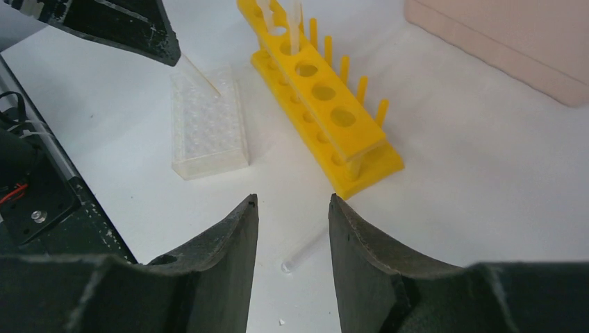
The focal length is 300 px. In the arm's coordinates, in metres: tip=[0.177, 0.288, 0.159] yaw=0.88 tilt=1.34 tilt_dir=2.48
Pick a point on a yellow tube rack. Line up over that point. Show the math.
Yellow tube rack: at (342, 134)
Where the gripper would land: (311, 253)
Gap right in the picture ≈ 0.031 m
Gap up in the picture ≈ 0.079 m
Picture right, in the arm's axes = (cos(yaw), sin(yaw)) = (cos(0.88), sin(0.88)) = (0.637, 0.771)
Picture up, in the arm's axes = (-sin(yaw), cos(yaw)) = (-0.771, 0.637)
Move = gap right · picture right + gap up · picture up = 0.031 · (0.637, 0.771) + 0.079 · (-0.771, 0.637) = (-0.041, 0.074) m
Target = tip + move = (0.177, 0.288) + (-0.041, 0.074) = (0.136, 0.362) m
Length of the move = √((-0.041)² + 0.074²) = 0.085 m
Lined up already (within 0.02 m)? 0.085 ≥ 0.02, so no
